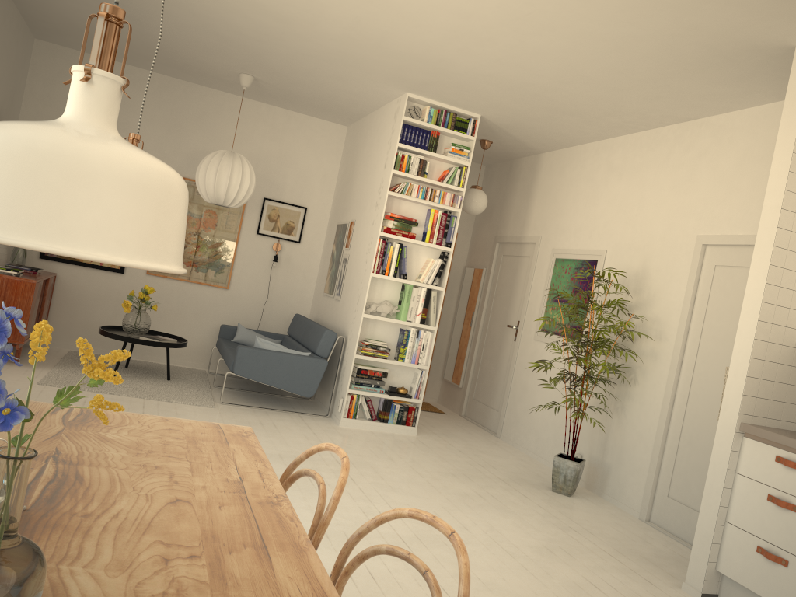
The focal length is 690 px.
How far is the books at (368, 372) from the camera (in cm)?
605.2
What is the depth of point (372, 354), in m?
6.02
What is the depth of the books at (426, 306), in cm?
617.6
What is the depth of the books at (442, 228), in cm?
617.1
